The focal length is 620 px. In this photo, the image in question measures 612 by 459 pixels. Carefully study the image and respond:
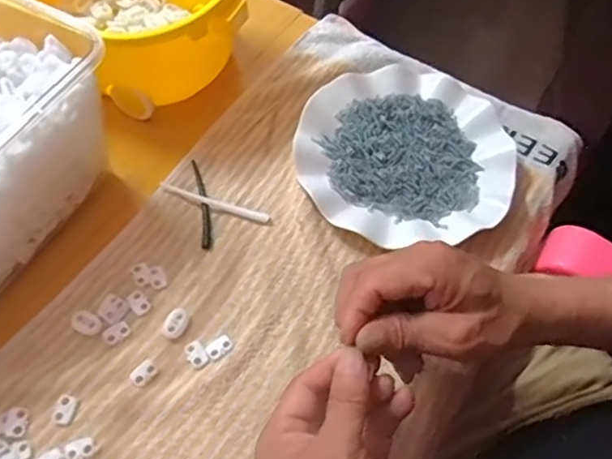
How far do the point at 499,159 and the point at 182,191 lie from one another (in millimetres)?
266

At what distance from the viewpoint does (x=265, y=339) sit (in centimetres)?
45.7

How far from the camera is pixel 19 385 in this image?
0.438 m

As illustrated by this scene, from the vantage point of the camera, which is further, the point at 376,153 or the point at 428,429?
the point at 376,153

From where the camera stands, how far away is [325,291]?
1.550 feet

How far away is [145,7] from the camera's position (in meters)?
0.611

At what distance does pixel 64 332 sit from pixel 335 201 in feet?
0.737

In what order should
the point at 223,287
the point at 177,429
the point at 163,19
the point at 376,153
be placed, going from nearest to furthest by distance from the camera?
the point at 177,429 → the point at 223,287 → the point at 376,153 → the point at 163,19

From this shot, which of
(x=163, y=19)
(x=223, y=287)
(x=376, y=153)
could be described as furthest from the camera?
(x=163, y=19)

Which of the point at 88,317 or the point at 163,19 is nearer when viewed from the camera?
the point at 88,317

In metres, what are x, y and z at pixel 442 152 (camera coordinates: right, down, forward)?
(0.121, -0.069, 0.539)

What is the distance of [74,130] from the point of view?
439 mm

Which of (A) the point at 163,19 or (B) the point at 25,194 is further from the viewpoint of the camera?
(A) the point at 163,19

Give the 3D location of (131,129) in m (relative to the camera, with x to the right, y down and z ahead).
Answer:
(-0.156, -0.091, 0.561)

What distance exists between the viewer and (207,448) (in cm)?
42.1

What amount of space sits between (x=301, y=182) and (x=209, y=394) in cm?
17.9

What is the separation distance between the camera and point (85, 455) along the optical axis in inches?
16.31

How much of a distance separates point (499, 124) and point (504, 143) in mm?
26

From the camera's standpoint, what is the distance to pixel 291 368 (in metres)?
0.444

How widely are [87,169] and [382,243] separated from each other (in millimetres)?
237

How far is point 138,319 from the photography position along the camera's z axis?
1.515 feet

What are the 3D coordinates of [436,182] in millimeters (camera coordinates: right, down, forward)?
(112, -40, 524)

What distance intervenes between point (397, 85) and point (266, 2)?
178mm
